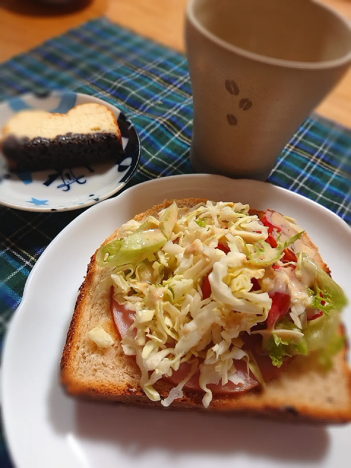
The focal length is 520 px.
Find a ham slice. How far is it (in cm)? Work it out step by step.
Position in the image: (184, 368)
Opposite edges: (114, 324), (270, 379)
Apparent span = √((270 − 114)² + (379 − 324)²) = 165 px
Actual span ≈ 7.0 cm
Depth = focal length × actual span / apparent span = 520 × 7.0 / 165 = 22.1 cm
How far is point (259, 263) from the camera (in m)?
0.22
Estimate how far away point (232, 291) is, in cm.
21.3
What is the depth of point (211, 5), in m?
0.26
